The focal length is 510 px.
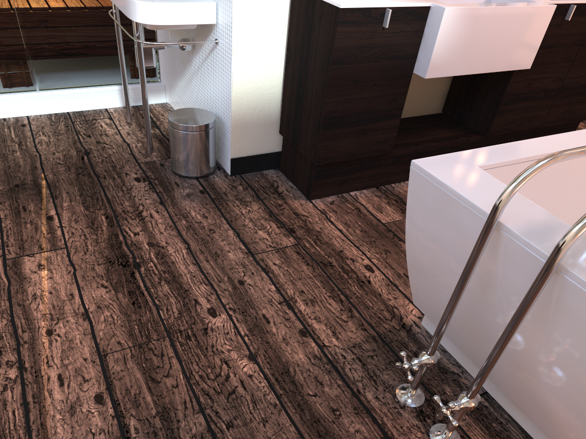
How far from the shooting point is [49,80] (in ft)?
9.25

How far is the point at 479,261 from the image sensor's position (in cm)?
120

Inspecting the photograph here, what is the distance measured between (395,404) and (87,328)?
3.25ft

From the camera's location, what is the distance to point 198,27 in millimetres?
2391

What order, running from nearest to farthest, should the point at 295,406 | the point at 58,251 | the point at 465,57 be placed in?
the point at 295,406 < the point at 58,251 < the point at 465,57

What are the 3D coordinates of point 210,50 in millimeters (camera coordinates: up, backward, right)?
(870, -2330, -380)

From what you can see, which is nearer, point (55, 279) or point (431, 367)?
point (431, 367)

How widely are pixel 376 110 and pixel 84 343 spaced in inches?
57.4

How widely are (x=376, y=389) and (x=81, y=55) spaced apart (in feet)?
7.95

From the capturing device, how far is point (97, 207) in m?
2.17

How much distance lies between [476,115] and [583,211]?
3.73 ft

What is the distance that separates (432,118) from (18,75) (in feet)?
7.42

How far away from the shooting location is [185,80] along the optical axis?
2.77 meters

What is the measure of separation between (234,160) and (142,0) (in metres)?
0.78

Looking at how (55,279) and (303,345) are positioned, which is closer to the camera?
(303,345)

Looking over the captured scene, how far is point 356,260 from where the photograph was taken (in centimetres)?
203

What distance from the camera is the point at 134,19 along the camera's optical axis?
2.08 meters

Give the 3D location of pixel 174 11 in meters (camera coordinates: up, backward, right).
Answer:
(0.93, -2.06, -0.48)

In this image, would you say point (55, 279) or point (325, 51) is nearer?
point (55, 279)

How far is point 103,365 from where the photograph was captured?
59.8 inches

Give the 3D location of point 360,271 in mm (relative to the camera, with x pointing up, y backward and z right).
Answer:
(-125, -1974, 264)

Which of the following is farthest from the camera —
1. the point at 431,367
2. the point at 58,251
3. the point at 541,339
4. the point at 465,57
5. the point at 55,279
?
the point at 465,57

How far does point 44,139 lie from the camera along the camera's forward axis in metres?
2.64
